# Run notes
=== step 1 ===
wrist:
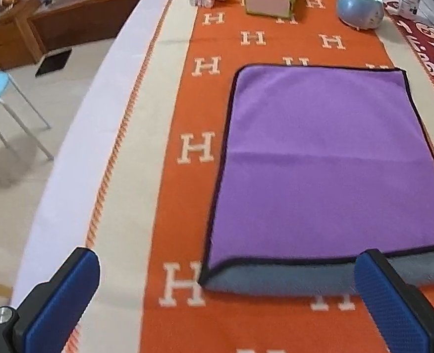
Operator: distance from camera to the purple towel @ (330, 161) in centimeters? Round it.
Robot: 35 centimeters
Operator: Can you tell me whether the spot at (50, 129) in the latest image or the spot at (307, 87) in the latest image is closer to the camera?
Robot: the spot at (307, 87) in the latest image
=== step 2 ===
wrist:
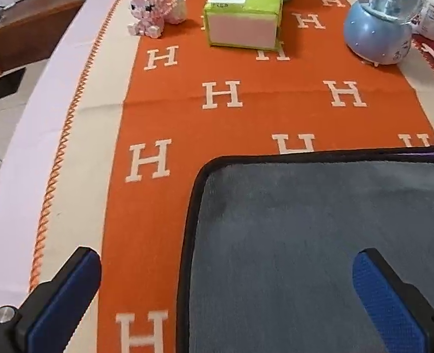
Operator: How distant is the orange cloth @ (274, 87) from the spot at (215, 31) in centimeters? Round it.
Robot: 12 centimeters
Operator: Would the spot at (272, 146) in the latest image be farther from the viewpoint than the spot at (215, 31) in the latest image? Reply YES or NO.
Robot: NO
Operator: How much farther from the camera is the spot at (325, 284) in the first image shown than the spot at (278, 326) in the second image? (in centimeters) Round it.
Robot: 7 centimeters
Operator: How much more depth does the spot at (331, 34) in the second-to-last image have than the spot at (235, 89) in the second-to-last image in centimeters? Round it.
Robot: 8 centimeters
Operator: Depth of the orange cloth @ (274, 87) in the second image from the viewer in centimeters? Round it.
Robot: 35 centimeters
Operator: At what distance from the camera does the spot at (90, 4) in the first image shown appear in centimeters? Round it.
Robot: 173 centimeters
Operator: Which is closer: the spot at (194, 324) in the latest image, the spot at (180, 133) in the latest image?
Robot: the spot at (194, 324) in the latest image
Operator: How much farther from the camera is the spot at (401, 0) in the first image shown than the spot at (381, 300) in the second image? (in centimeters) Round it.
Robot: 45 centimeters
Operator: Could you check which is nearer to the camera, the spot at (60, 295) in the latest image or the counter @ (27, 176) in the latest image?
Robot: the spot at (60, 295) in the latest image
